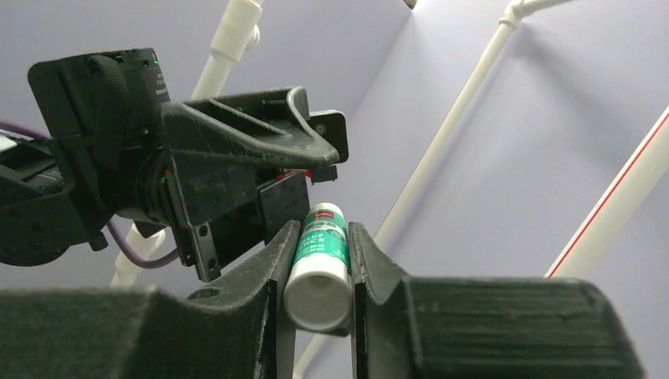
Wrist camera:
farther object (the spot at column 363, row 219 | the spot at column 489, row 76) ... spot at column 363, row 219
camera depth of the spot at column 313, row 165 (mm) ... 124
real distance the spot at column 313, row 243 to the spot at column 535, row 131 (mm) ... 588
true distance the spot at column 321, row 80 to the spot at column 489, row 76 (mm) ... 354
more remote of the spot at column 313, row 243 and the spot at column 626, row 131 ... spot at column 626, row 131
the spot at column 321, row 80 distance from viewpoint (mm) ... 778
